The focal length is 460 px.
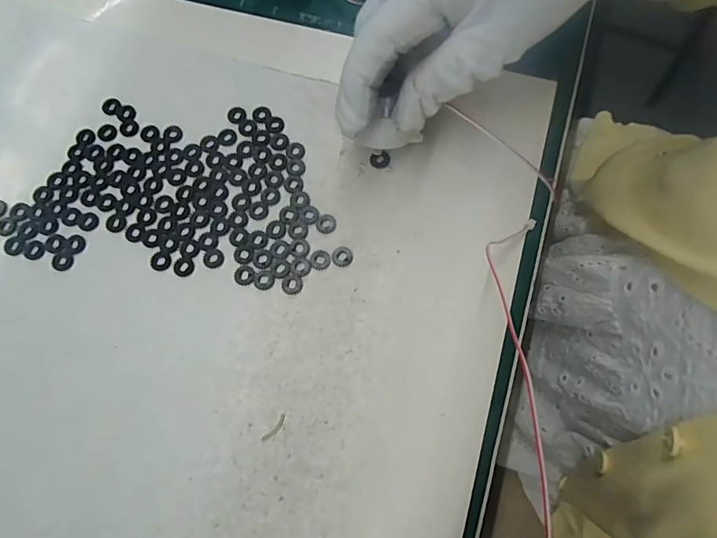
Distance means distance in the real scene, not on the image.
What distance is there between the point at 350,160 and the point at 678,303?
0.179 meters

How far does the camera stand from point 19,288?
0.787 feet

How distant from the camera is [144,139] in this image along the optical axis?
0.860ft

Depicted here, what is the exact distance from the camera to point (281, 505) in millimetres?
206

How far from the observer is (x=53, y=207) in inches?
9.93

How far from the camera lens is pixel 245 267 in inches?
9.43

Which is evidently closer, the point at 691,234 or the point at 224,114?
the point at 691,234

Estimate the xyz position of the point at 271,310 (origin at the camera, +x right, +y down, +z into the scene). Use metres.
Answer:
(-0.044, 0.021, 0.233)

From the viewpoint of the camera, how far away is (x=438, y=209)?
0.802ft

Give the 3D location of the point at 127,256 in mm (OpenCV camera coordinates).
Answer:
(-122, -7, 243)

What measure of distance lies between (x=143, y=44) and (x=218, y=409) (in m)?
0.225

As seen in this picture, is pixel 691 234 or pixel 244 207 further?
pixel 244 207

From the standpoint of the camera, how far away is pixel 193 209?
0.819ft

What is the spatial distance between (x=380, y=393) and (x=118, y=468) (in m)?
0.127

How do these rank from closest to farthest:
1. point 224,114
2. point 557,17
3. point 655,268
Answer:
point 557,17
point 655,268
point 224,114

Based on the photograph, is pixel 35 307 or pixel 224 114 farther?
pixel 224 114

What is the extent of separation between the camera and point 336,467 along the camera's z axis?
20.9 cm

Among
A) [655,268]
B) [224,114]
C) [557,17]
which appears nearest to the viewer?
[557,17]

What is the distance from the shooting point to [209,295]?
23.6cm

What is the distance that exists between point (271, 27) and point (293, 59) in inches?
1.10

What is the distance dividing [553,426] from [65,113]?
375mm

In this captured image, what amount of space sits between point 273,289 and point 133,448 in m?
0.098

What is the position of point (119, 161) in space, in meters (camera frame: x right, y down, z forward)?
(-0.135, -0.060, 0.259)
